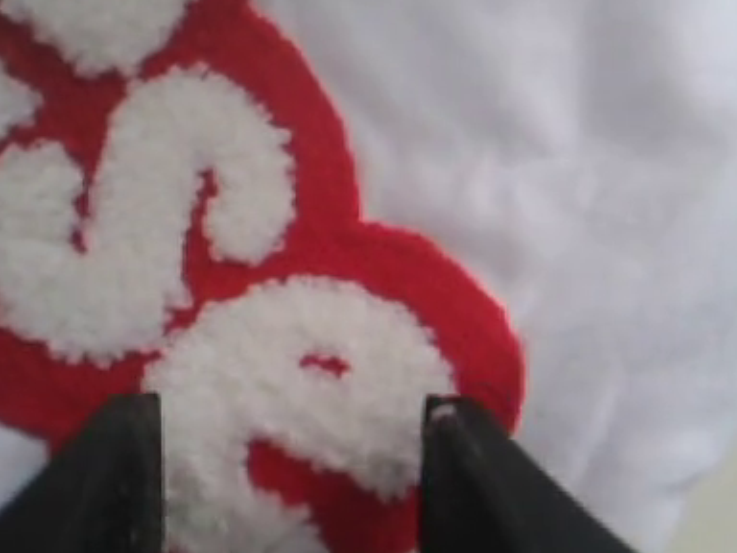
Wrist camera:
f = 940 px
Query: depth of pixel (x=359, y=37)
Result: 13.9 centimetres
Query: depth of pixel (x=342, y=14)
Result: 13.8 centimetres
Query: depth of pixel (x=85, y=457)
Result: 9.6 centimetres
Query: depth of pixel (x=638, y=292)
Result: 14.8 centimetres
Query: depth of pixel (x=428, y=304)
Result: 13.7 centimetres
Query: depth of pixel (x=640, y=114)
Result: 15.6 centimetres
